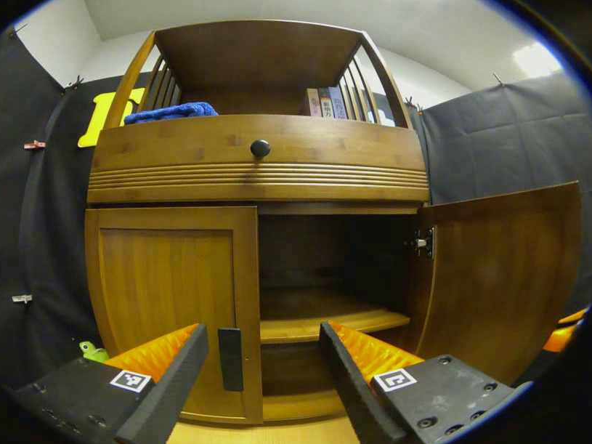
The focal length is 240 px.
the small green toy @ column 92, row 351–the shoe cabinet @ column 259, row 171 distance (millimeters): 644
the spot at column 278, row 192–the spot at column 151, row 236 distance (millimeters): 191
the hinge @ column 423, row 243–the spot at column 175, row 373 distance (millimeters): 364
the spot at column 137, row 134–the spot at column 165, row 149 distance (millimeters): 68
the spot at column 442, row 234–the spot at column 250, row 253 distance (millimeters): 277
